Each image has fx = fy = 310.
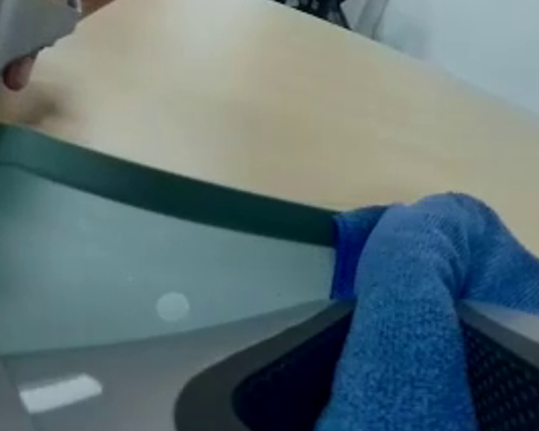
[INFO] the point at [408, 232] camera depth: 105 millimeters.
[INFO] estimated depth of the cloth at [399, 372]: 69 millimeters.
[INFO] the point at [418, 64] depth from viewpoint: 400 millimeters.
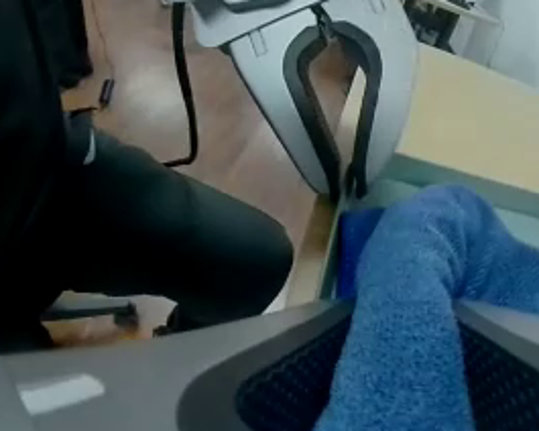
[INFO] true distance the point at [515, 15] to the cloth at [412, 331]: 2563 millimeters.
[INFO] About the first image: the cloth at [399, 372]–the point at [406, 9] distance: 2301 millimeters.
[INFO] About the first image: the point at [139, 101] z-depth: 194 millimeters.
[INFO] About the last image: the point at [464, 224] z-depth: 105 millimeters.
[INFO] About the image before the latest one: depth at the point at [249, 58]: 263 millimeters.
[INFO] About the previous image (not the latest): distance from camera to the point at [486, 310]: 80 millimeters.
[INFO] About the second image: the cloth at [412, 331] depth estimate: 82 millimeters.
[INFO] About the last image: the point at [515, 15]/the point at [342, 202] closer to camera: The point at [342, 202].
